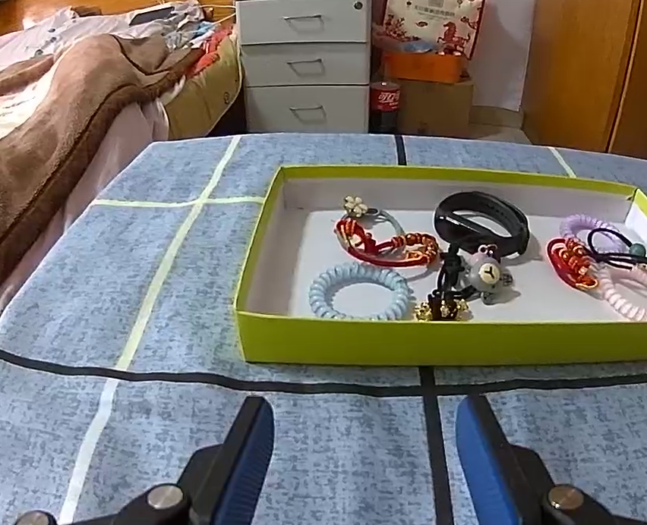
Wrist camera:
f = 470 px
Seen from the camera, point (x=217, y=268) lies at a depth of 0.287 m.
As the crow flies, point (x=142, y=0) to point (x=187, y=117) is 0.900 m.
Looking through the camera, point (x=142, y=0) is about 1.517 m away.
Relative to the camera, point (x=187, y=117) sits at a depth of 1.063 m.
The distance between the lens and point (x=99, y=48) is 0.859 m.
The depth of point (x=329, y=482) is 0.175 m.
